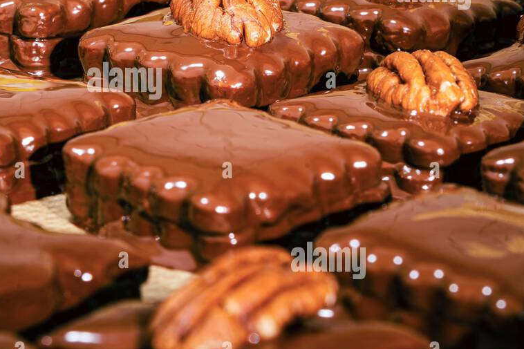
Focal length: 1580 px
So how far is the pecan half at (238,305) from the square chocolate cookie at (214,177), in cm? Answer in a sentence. Between the pecan half at (238,305) and the square chocolate cookie at (214,177), the distance is 4.4 centimetres.
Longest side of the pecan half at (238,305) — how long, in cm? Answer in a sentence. Physically, the pecan half at (238,305) is about 2.8 centimetres in length.
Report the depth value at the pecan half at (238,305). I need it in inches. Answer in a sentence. Looking through the camera, the pecan half at (238,305) is about 9.4 inches away.
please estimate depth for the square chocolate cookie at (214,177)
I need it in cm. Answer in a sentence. The square chocolate cookie at (214,177) has a depth from the camera of 27.8 centimetres.
